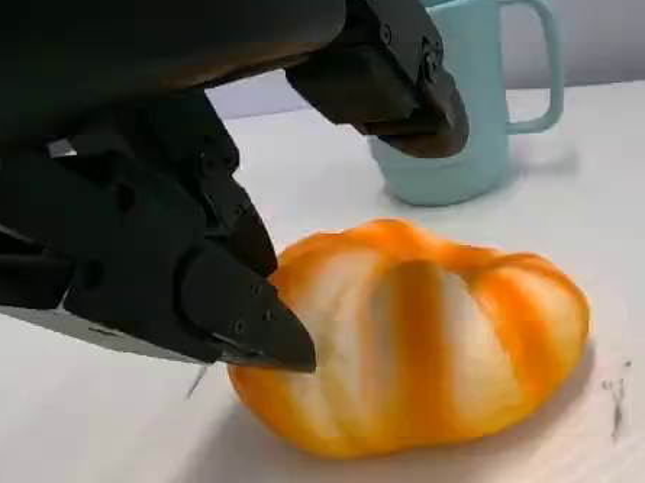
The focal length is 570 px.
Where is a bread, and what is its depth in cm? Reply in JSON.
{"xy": [416, 334], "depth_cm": 13.9}
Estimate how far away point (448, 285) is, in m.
0.14
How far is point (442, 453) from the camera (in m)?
0.16
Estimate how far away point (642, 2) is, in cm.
41.4
